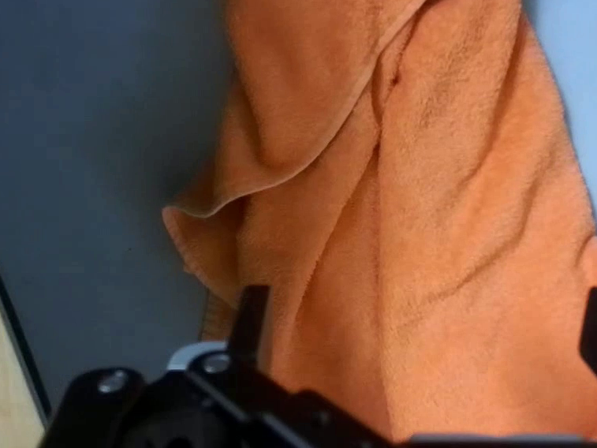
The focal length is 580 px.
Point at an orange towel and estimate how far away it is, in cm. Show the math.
Location: (461, 194)
Opposite edges: (180, 199), (588, 199)
Size in pixels = 588 - 180 = 408 px
Actual size ≈ 25.4 cm
Depth = focal length × actual size / size in pixels = 580 × 25.4 / 408 = 36.1 cm
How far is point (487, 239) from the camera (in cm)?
33.5
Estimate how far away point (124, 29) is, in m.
0.360
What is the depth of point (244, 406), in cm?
9.9
